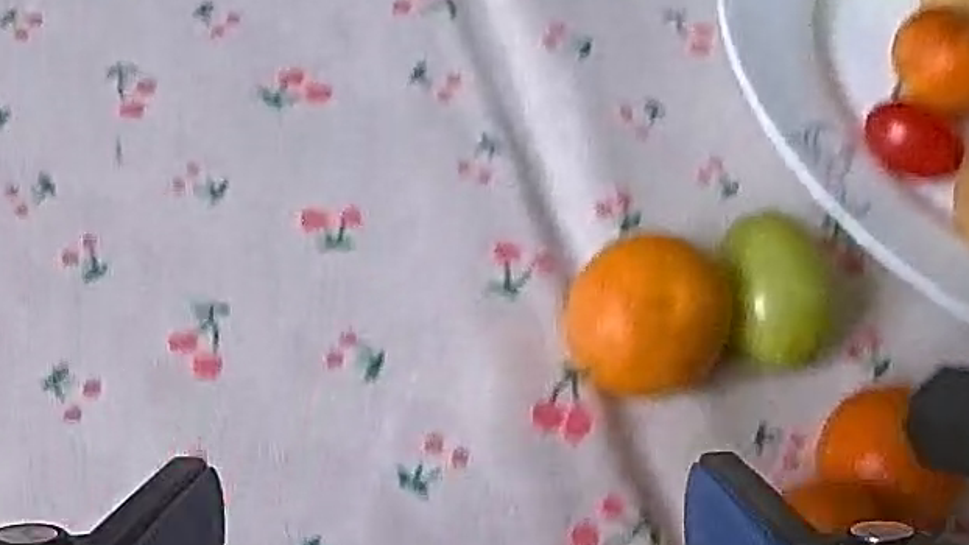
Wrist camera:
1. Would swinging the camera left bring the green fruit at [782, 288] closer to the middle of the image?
No
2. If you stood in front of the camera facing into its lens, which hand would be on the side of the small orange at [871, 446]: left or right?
Left
